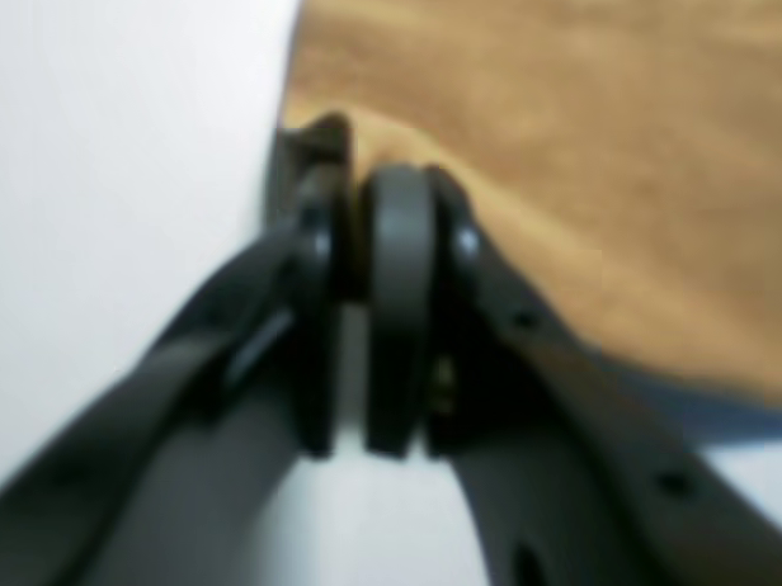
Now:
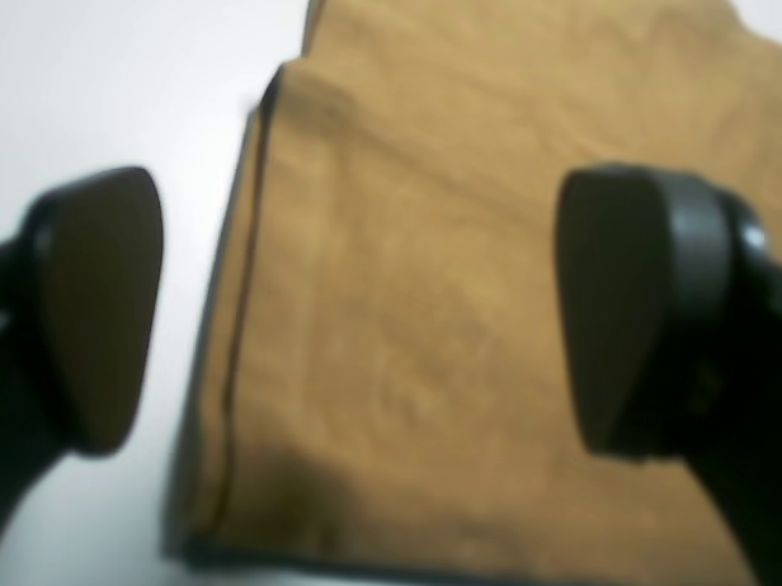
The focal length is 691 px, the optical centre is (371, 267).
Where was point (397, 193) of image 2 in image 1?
out of view
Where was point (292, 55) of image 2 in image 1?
out of view
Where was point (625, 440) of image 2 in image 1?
on the gripper
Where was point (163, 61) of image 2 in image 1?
out of view
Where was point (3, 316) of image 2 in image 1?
on the gripper
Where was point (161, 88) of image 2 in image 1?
out of view
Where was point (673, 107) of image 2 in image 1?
out of view
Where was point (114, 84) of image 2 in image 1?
out of view
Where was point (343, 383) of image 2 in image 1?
out of view
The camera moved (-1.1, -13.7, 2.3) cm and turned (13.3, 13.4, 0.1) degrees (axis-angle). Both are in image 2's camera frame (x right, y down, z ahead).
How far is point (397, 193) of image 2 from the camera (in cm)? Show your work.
Same point in image 1: out of view, so can't triangulate
Estimated depth ≈ 20.7 cm
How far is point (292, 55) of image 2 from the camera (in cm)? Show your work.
Same point in image 1: out of view, so can't triangulate
Estimated depth ≈ 21.3 cm
